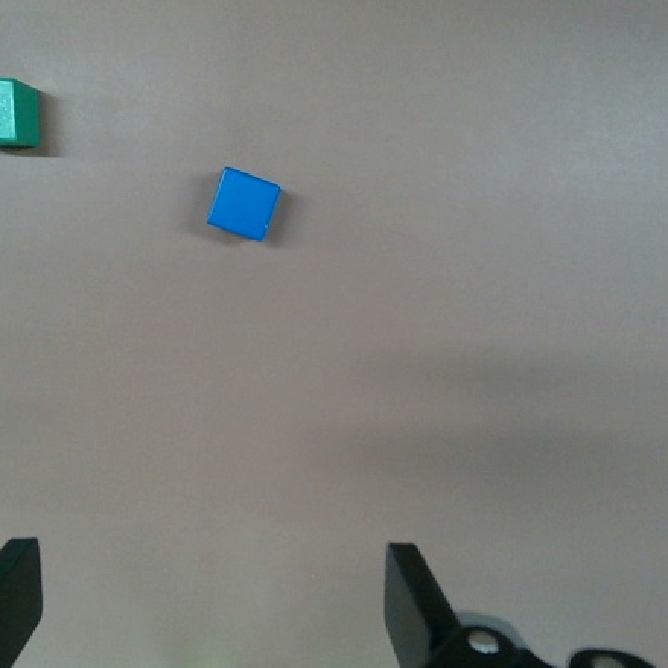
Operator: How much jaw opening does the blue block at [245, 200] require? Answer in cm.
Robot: 5.0 centimeters
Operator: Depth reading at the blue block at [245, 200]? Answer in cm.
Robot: 49.4 centimeters
